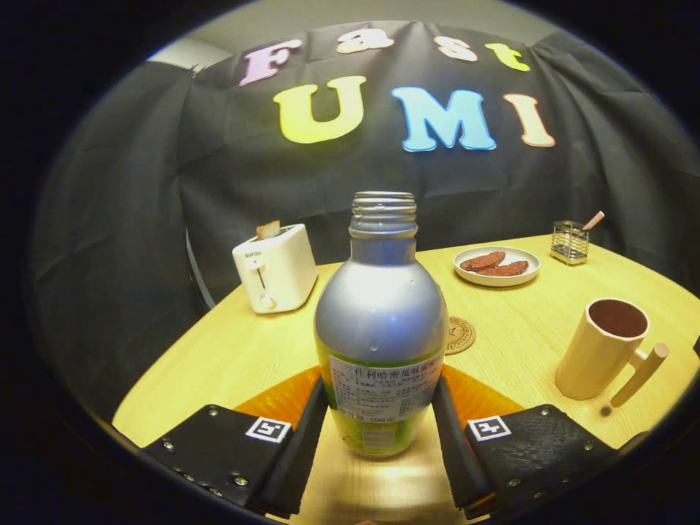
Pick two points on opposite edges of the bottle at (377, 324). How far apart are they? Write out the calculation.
Actual size ≈ 5.6 cm
Edges: (314, 324), (447, 324)
Apparent size = 447 − 314 = 133 px
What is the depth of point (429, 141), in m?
0.632
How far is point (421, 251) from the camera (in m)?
0.747
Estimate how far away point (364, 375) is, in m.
0.089
